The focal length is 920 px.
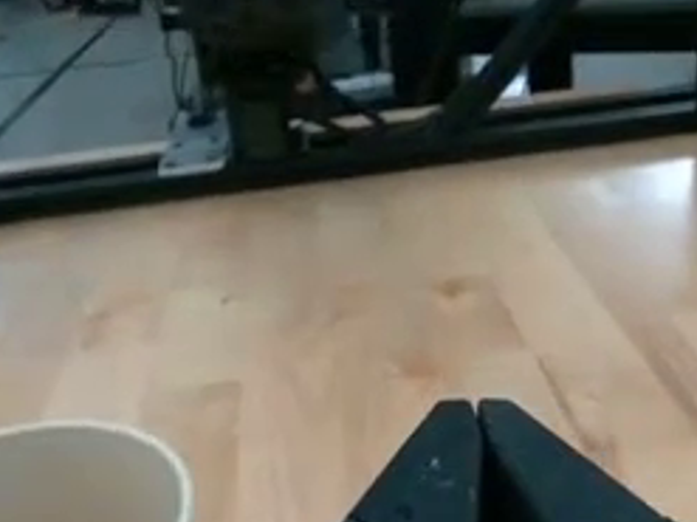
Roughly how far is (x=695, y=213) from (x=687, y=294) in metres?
0.116

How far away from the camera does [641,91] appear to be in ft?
2.490

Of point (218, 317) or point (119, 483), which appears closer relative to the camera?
point (119, 483)

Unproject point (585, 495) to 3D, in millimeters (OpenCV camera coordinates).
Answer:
(20, 20, 77)

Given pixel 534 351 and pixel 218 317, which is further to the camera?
pixel 218 317

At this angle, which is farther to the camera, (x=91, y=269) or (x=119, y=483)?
(x=91, y=269)

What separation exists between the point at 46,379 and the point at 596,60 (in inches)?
26.67

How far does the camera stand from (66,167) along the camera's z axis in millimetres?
769

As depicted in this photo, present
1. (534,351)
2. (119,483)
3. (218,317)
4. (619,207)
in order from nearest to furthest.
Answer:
(119,483), (534,351), (218,317), (619,207)

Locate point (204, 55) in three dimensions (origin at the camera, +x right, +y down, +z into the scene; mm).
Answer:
(-104, -150, 679)

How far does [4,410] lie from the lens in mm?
454

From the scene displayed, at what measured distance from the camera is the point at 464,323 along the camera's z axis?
47.8 centimetres

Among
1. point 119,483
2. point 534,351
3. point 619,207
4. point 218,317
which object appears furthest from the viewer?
point 619,207

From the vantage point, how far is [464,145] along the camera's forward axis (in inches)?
28.12

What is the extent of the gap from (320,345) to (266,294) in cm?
7.5

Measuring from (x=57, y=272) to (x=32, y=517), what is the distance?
1.344 feet

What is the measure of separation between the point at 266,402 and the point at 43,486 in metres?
0.215

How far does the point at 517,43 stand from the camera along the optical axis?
0.713 m

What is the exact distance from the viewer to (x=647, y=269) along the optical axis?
50.7 cm

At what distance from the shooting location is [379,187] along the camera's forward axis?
689mm

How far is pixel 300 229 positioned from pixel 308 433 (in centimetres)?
24.7

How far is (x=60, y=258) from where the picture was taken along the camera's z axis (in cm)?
63.6

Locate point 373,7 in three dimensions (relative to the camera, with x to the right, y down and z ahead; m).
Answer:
(0.016, -0.153, 0.560)
